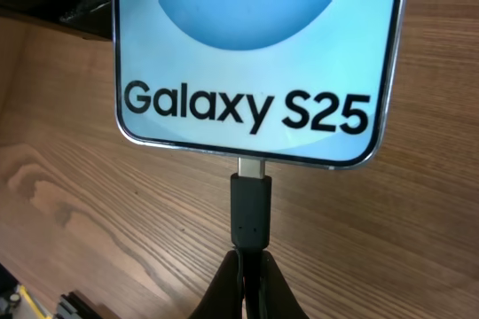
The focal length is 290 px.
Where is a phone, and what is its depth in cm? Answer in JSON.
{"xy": [254, 79], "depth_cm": 7.2}
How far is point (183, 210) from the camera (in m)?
0.395
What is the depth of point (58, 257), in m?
0.495
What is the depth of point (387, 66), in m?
0.065
